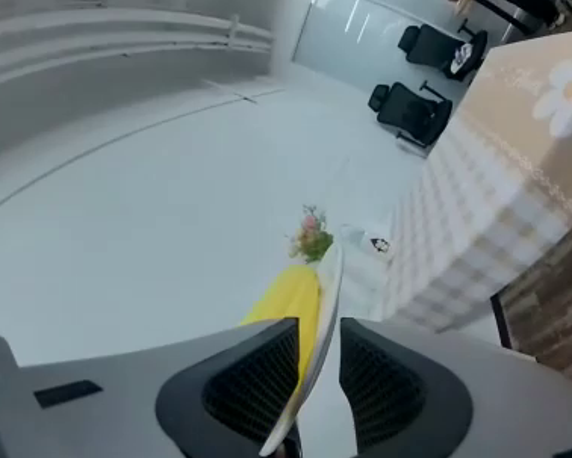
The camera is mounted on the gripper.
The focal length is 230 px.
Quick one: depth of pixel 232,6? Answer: About 238.5 cm
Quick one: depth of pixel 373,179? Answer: About 142.5 cm
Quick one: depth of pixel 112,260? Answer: About 65.9 cm
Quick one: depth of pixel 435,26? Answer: About 165.6 cm
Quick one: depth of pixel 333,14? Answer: About 207.4 cm
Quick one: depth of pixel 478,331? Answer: About 73.0 cm
